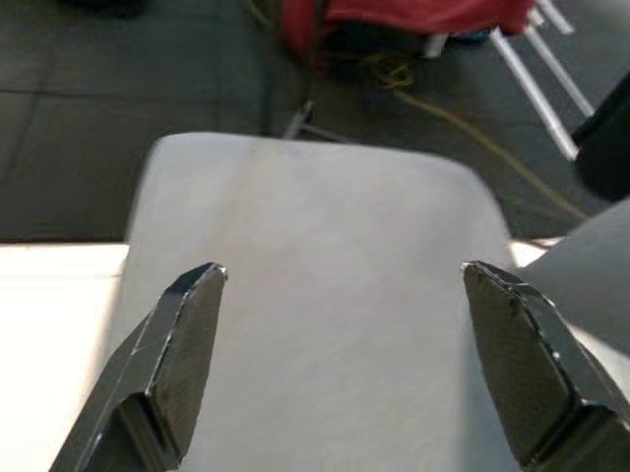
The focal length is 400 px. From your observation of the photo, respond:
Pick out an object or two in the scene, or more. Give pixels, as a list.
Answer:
- grey cushion (326, 284)

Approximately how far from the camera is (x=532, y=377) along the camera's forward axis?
0.08 metres

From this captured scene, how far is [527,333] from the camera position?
3.14 inches

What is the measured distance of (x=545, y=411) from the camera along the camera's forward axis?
72mm

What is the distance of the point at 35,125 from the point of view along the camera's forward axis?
103.9 centimetres

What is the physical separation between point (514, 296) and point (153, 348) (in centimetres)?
7.5

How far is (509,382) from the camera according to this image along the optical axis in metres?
0.08

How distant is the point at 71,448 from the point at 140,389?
1.2 cm

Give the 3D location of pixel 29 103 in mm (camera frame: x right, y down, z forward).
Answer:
(-753, -345, 1076)

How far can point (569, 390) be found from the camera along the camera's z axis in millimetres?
67

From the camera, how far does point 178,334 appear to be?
0.08 meters

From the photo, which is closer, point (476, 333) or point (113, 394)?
point (113, 394)

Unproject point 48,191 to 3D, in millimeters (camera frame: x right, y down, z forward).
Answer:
(-614, -99, 940)

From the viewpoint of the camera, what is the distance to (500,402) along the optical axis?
0.09 meters

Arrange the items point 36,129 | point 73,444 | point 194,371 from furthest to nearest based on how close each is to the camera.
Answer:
point 36,129, point 194,371, point 73,444

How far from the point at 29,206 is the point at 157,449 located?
1046 millimetres

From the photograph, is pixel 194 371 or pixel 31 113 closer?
pixel 194 371
